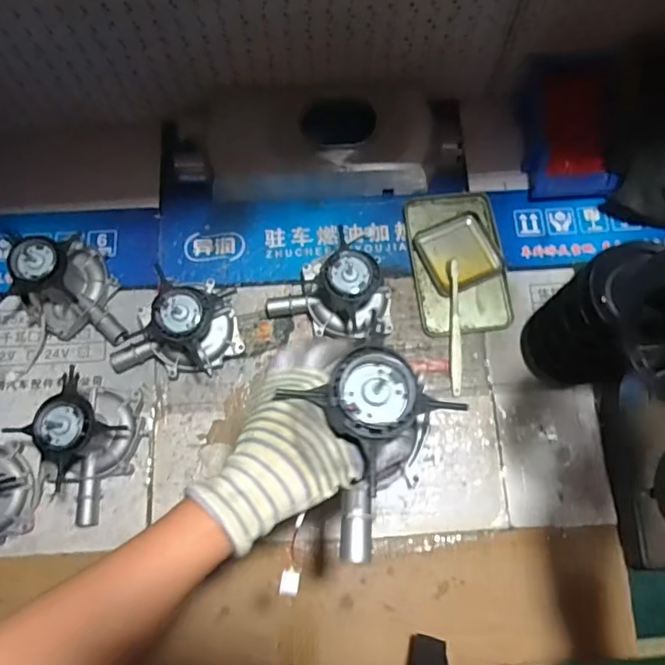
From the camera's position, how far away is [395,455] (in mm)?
383

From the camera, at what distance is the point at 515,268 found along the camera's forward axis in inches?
27.96

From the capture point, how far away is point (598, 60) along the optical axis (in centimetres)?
67.0

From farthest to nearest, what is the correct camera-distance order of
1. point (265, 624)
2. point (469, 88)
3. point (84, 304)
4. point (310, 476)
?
1. point (469, 88)
2. point (84, 304)
3. point (265, 624)
4. point (310, 476)

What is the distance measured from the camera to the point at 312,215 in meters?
0.737

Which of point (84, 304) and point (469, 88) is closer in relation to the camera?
point (84, 304)

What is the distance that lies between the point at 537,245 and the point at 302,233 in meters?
0.320

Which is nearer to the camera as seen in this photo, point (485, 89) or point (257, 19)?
point (257, 19)

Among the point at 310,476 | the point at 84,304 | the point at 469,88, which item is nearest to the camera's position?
the point at 310,476

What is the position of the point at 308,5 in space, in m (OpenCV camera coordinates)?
(-0.027, -0.372, 0.607)

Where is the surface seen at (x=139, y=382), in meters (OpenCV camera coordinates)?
(-0.244, 0.064, 0.676)

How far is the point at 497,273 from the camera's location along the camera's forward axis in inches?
27.82

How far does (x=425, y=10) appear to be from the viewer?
2.087 feet

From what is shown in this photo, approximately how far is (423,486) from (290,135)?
18.43 inches

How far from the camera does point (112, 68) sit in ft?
2.222

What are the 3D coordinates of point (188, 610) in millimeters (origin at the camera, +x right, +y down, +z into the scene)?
(-161, 309, 594)

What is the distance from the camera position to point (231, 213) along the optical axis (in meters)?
0.740

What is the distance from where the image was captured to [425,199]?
73.5 centimetres

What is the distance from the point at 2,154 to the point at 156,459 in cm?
46.8

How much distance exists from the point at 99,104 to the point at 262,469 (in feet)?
1.994

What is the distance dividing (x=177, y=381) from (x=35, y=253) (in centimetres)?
21.8

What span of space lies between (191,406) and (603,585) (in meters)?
0.521

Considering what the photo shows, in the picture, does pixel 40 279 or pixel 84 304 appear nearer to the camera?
pixel 40 279
